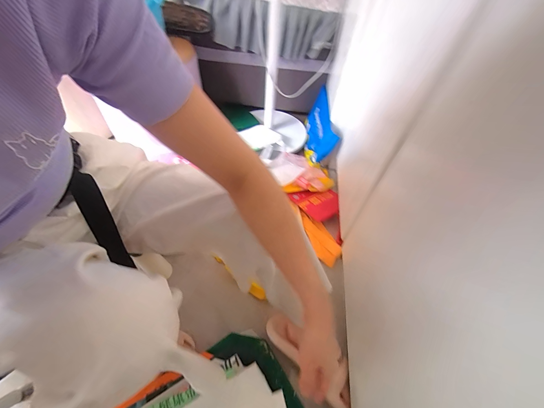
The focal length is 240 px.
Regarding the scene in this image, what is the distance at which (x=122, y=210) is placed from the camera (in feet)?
1.334

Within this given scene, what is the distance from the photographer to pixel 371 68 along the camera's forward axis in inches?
39.16

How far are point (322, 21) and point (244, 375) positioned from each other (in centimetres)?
105.0

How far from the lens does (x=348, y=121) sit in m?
1.370

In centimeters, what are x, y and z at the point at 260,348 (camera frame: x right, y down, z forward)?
(-2.8, 35.0, 57.3)

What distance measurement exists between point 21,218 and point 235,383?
16.02 inches

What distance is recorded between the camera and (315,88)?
3.478 ft

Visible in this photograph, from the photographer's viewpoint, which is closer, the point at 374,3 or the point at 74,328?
the point at 74,328

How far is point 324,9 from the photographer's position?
810mm

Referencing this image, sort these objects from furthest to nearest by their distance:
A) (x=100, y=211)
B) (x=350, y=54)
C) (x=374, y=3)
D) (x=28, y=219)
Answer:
(x=350, y=54), (x=374, y=3), (x=100, y=211), (x=28, y=219)

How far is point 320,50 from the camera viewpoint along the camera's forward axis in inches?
34.79

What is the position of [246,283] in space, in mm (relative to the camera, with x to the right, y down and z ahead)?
(-72, 224, 665)

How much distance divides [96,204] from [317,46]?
0.870 metres

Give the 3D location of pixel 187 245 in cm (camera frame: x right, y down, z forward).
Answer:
(-16.2, 7.9, 45.3)

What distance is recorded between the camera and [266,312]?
24.59 inches

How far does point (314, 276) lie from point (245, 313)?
1.310ft

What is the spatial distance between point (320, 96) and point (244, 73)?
0.336 meters

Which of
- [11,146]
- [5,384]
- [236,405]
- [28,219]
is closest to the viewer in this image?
[11,146]

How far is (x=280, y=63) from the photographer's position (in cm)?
94.9

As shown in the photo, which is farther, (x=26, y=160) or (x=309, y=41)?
(x=309, y=41)

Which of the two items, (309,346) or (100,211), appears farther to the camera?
(100,211)

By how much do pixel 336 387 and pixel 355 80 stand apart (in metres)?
1.205

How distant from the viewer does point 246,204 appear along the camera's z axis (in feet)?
0.951
